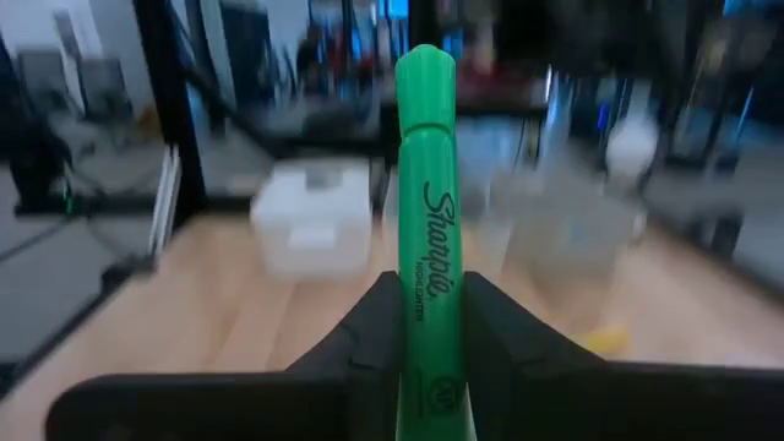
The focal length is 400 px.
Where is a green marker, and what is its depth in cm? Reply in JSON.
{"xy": [434, 422], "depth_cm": 8.8}
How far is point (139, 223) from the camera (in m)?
0.604
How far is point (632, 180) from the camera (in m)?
0.550
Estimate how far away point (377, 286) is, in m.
0.095
